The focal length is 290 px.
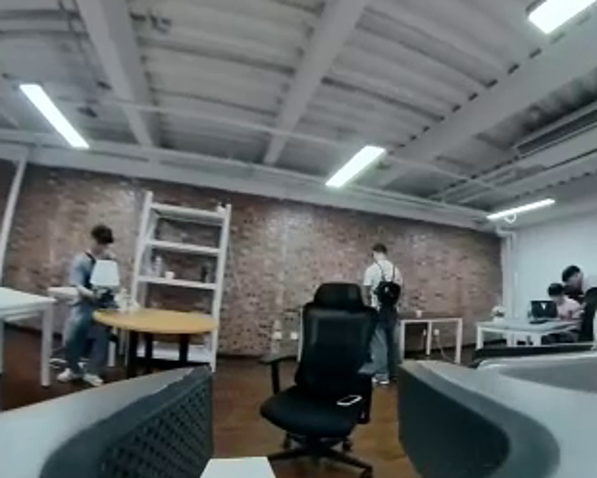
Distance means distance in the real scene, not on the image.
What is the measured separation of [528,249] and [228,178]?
602.0 cm

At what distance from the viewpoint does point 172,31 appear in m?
1.98

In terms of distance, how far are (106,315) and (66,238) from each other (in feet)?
7.66

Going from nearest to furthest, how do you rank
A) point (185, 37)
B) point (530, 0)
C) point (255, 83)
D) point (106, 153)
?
point (530, 0), point (185, 37), point (255, 83), point (106, 153)

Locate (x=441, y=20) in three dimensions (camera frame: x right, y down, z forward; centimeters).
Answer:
(106.4, -161.8, 168.9)

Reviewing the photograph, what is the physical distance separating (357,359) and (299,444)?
29.51 inches

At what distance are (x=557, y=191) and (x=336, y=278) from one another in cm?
448.6

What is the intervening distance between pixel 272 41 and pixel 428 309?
16.092 feet

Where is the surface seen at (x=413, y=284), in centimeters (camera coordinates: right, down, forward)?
(204.5, 83.0, 499.3)

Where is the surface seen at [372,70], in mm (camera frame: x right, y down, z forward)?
(672, -1533, 2354)

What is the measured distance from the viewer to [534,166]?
339.2 cm

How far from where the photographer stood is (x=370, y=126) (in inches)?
130.58

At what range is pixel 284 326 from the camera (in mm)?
4219

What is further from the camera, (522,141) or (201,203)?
(201,203)

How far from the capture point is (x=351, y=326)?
5.971 ft

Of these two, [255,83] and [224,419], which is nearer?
[224,419]

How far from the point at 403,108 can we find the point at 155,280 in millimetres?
3418

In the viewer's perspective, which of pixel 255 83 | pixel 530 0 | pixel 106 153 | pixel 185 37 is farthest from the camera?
pixel 106 153

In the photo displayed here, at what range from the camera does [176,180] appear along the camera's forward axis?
3954mm

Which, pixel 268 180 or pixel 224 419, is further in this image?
pixel 268 180

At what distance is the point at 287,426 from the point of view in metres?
1.37

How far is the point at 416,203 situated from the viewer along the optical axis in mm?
4824

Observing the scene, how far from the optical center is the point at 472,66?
2.10 metres
